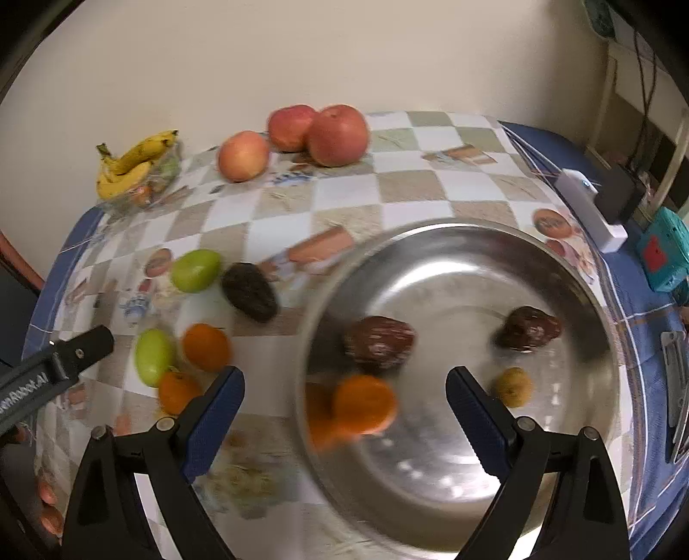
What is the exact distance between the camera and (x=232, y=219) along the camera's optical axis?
0.861 feet

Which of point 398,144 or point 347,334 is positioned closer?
point 347,334

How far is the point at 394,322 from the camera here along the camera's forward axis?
0.539 ft

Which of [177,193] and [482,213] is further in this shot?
[177,193]

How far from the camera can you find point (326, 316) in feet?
0.550

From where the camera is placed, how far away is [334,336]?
6.75 inches

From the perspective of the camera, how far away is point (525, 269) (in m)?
0.175

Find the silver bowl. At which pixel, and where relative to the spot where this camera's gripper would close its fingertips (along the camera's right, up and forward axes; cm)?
[465,276], offset (9.6, 5.2, 6.4)

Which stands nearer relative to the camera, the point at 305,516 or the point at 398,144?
the point at 305,516

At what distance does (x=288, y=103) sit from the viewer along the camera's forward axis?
345 millimetres

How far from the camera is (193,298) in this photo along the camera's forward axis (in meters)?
0.227

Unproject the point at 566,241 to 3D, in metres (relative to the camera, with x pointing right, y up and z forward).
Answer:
(0.218, 0.053, 0.186)

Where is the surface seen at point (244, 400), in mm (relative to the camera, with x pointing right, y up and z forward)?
(-72, -76, 174)

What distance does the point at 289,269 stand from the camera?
0.732 feet

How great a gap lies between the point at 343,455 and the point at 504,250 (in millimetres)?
188

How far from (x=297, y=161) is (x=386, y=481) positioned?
35.9 centimetres

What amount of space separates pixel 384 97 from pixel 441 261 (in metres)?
0.326

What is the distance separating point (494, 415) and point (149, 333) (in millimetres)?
235

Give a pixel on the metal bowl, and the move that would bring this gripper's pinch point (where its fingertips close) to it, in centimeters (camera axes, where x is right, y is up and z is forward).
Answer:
[560,267], offset (16.9, 5.9, 2.5)
